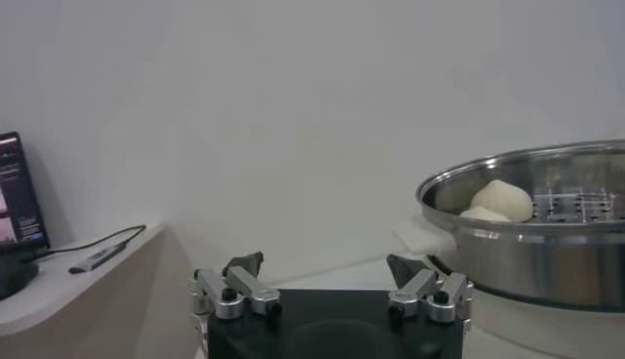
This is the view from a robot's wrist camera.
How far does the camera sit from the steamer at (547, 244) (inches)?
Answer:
9.9 inches, roughly.
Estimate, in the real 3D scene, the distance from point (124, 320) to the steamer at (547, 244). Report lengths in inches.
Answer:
Straight line: 33.6 inches.
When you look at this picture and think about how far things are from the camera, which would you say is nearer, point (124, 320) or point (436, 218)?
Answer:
Point (436, 218) is nearer.
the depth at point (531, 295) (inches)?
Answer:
Roughly 10.7 inches.
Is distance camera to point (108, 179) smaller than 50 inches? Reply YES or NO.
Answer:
YES
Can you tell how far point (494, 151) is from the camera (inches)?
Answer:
The camera is 26.6 inches from point (494, 151).
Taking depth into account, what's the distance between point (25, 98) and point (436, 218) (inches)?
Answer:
Just about 32.3 inches.
